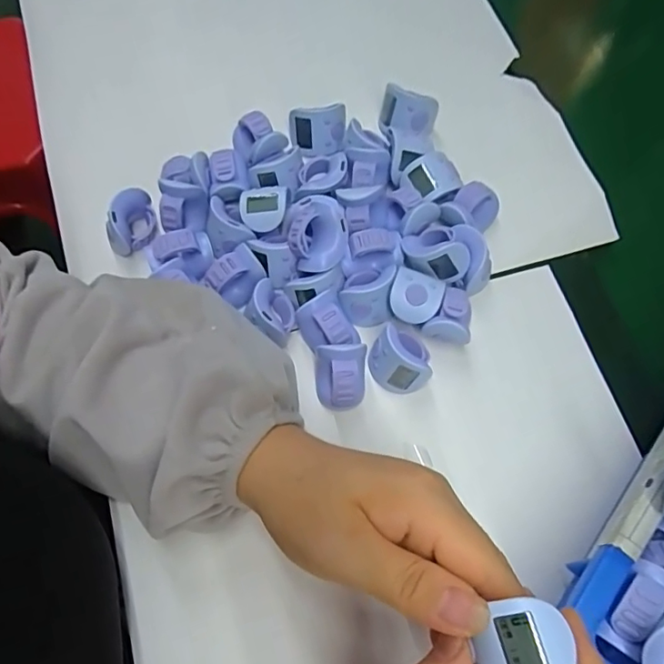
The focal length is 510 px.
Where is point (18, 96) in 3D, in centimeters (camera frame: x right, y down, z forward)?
(-43.7, -32.2, 74.4)

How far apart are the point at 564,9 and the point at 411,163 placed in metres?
1.67

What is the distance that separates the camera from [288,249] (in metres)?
0.33

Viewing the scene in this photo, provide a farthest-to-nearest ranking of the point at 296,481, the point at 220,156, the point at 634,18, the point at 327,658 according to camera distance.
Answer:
the point at 634,18 → the point at 220,156 → the point at 327,658 → the point at 296,481

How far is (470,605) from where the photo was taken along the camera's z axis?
16.9 centimetres

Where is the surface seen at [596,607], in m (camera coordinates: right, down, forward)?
(0.115, 0.120, 0.217)

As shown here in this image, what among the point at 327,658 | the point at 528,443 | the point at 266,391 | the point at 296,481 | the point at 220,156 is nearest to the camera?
the point at 296,481

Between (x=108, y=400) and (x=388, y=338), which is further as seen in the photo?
(x=388, y=338)

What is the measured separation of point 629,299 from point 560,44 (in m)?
0.82

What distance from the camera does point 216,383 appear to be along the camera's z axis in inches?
8.73

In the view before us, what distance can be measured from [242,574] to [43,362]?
15.3 cm

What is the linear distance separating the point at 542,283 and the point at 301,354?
6.66 inches

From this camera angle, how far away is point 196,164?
13.87 inches

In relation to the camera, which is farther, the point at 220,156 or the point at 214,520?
the point at 220,156

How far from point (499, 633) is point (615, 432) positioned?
195 mm

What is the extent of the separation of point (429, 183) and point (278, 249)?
0.11 meters

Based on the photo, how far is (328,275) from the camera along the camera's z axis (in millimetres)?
319

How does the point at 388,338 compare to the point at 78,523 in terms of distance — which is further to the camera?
the point at 78,523

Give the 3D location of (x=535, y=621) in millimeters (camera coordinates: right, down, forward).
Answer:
(69, 98, 166)

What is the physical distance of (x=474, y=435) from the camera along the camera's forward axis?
12.64 inches

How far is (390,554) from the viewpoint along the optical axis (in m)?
0.18

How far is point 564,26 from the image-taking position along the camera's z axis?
5.632 feet

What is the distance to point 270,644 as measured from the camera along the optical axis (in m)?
0.26
